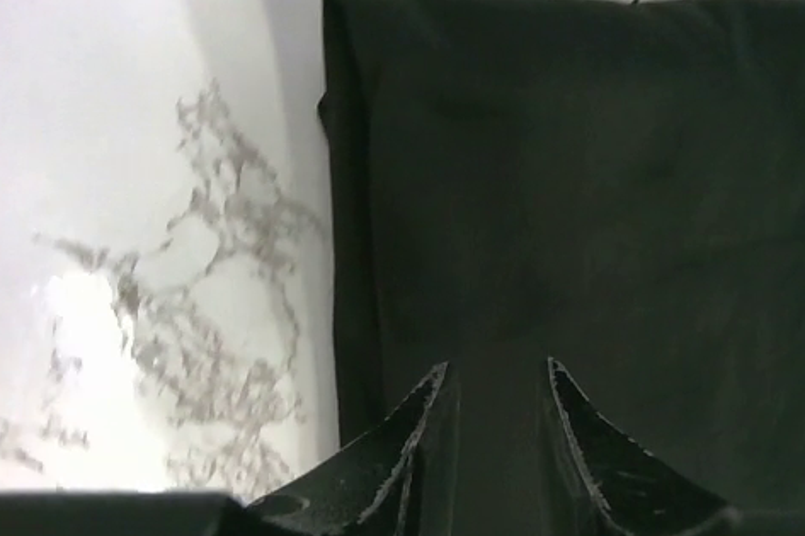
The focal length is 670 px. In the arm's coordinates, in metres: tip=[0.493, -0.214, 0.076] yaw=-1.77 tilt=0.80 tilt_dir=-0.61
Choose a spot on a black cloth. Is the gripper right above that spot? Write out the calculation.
Black cloth: pixel (686, 199)
Spot straight below the gripper: (435, 334)
Offset right in the picture ≈ 0.082 m
Offset up in the picture ≈ 0.038 m
Picture right, in the arm's axes = (cos(yaw), sin(yaw)) = (cos(-1.77), sin(-1.77)) = (-0.198, -0.980)
Picture up, in the arm's axes = (-sin(yaw), cos(yaw)) = (0.980, -0.198)
Move = offset right · picture right + offset up · picture up = 0.082 · (-0.198, -0.980) + 0.038 · (0.980, -0.198) = (0.021, -0.088) m
Goal = tip + move = (0.493, -0.214) + (0.021, -0.088) = (0.514, -0.302) m
Length of the move = √(0.021² + (-0.088)²) = 0.090 m
Lined up (within 0.02 m)? 0.090 ≥ 0.02, so no
